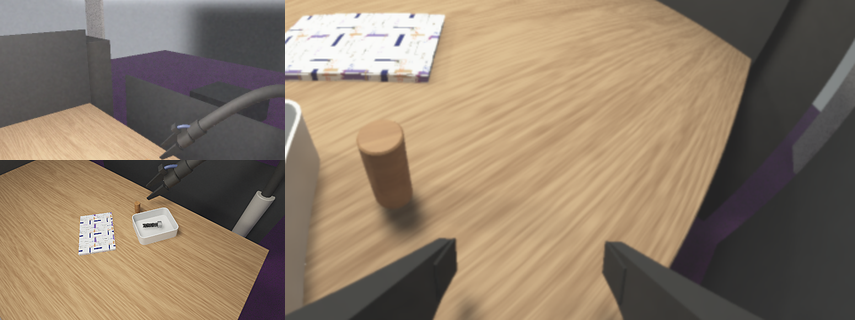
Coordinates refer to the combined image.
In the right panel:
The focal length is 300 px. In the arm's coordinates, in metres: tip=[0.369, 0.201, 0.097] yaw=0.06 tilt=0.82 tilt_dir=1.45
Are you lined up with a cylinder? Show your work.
Cylinder: pixel (386, 162)
Spot straight below the gripper: (515, 285)
Error right in the image ≈ -0.080 m
Error up in the image ≈ 0.039 m
Image right, in the arm's axes = (cos(yaw), sin(yaw)) = (cos(0.06), sin(0.06)) = (0.998, 0.060)
Image up, in the arm's axes = (-sin(yaw), cos(yaw)) = (-0.060, 0.998)
Move = error right * image right + error up * image up = -0.080 * (0.998, 0.060) + 0.039 * (-0.060, 0.998) = (-0.082, 0.034) m
Goal = tip + move = (0.369, 0.201) + (-0.082, 0.034) = (0.287, 0.235) m
Length of the move = sqrt((-0.082)^2 + 0.034^2) = 0.089 m
Lined up (within 0.02 m)? 0.089 >= 0.02, so no
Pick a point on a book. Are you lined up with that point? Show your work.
Book: pixel (354, 49)
Spot straight below the gripper: (515, 285)
Error right in the image ≈ -0.193 m
Error up in the image ≈ 0.208 m
Image right, in the arm's axes = (cos(yaw), sin(yaw)) = (cos(0.06), sin(0.06)) = (0.998, 0.060)
Image up, in the arm's axes = (-sin(yaw), cos(yaw)) = (-0.060, 0.998)
Move = error right * image right + error up * image up = -0.193 * (0.998, 0.060) + 0.208 * (-0.060, 0.998) = (-0.205, 0.196) m
Goal = tip + move = (0.369, 0.201) + (-0.205, 0.196) = (0.164, 0.397) m
Length of the move = sqrt((-0.205)^2 + 0.196^2) = 0.284 m
Lined up (within 0.02 m)? 0.284 >= 0.02, so no
